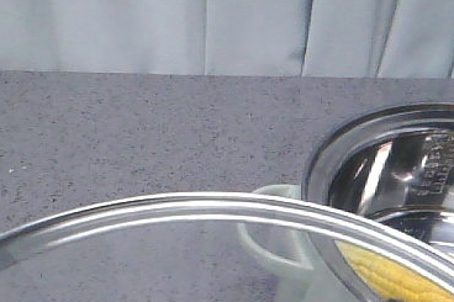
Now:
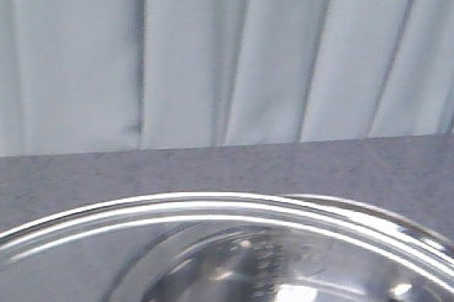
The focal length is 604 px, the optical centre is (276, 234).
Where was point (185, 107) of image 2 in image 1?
[348, 37]
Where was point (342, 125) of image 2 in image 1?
out of view
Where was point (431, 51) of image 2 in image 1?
out of view
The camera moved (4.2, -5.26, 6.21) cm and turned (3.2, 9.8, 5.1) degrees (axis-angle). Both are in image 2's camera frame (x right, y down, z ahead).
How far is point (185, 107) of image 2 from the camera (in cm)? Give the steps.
Same point in image 1: (348, 37)
Lens distortion: small
Without the rotation = (348, 37) rotated by (-3.2, -9.8, -5.1) degrees = (228, 73)
Disparity in x = 228 − 185 = 43 px
Pixels from centre = 228 − 276 = -48 px
Depth = (focal length × move right − pixels from centre × move ahead) ÷ disparity = (604 × 4.2 − (-48) × 6.21) ÷ 43 = (2536.8 − (-298.08)) ÷ 43 = 2834.88 ÷ 43 = 65.9 cm
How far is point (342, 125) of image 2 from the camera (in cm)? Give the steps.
Same point in image 1: out of view, so can't triangulate
Depth ≈ 75.2 cm
